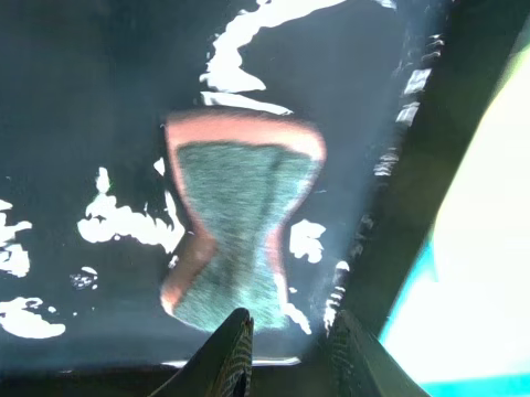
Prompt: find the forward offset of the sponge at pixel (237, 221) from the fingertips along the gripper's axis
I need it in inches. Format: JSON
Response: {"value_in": 1.8}

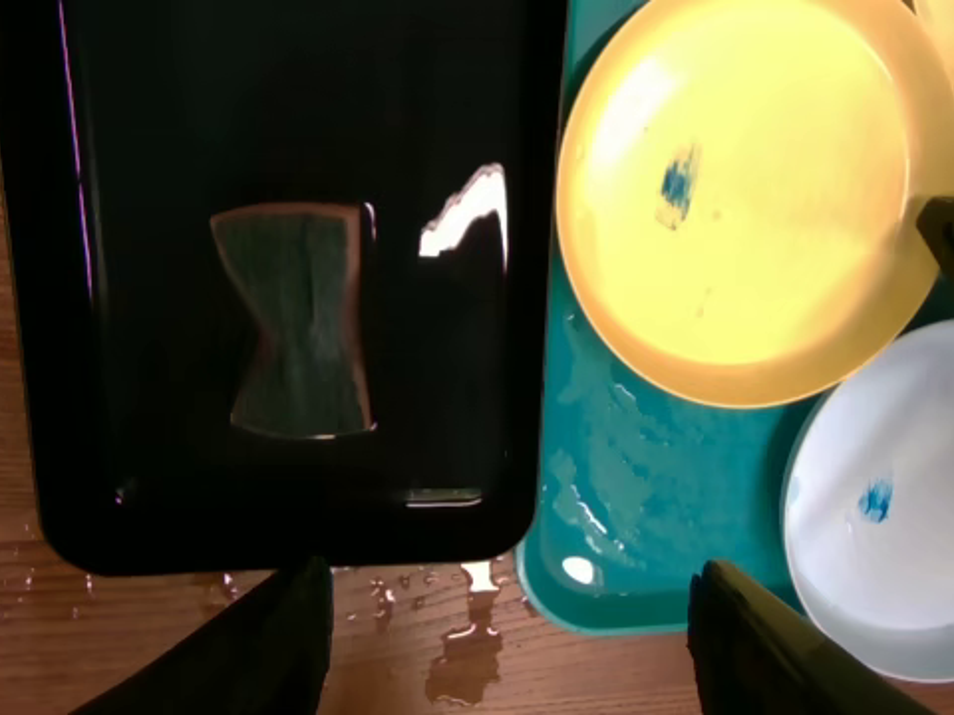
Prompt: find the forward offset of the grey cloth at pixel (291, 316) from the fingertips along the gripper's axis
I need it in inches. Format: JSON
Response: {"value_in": 6.2}

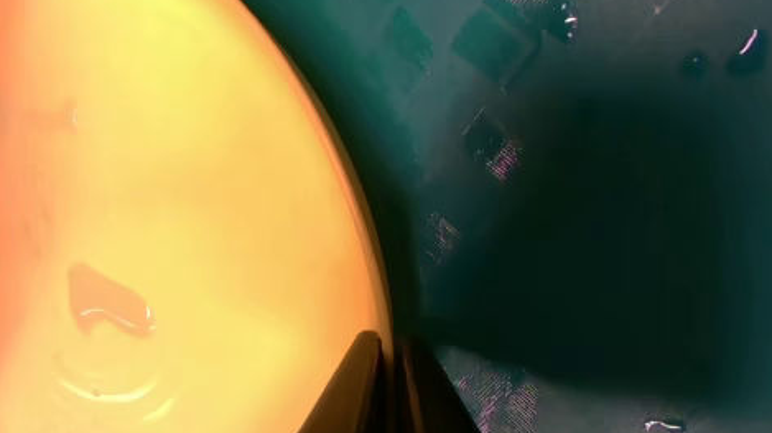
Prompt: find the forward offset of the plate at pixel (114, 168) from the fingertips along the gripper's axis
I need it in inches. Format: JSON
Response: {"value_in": 1.6}

